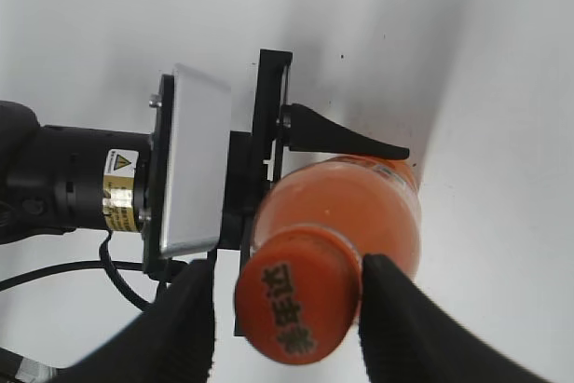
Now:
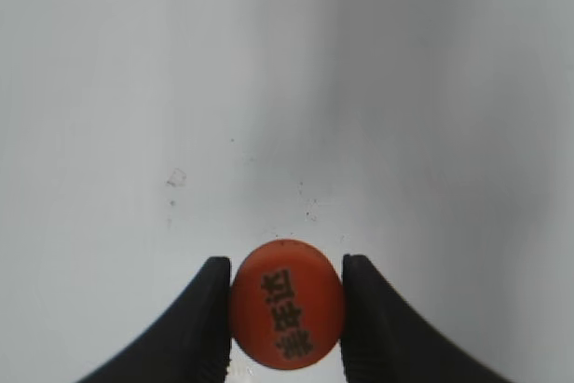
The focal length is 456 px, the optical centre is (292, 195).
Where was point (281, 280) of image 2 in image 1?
moved
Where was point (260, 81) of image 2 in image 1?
out of view
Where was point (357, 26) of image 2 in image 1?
out of view
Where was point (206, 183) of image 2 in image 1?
out of view
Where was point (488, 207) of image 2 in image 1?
out of view
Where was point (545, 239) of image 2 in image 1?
out of view
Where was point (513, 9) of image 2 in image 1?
out of view
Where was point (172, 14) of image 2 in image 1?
out of view
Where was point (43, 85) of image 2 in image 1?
out of view
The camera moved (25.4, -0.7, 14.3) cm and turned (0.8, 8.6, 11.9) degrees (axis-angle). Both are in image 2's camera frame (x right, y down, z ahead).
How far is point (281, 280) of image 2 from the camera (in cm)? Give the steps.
Same point in image 1: it moved, so can't triangulate
Depth by eye ≈ 10.3 cm
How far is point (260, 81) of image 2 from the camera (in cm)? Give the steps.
Same point in image 1: out of view, so can't triangulate
Depth by eye ≈ 16.5 cm
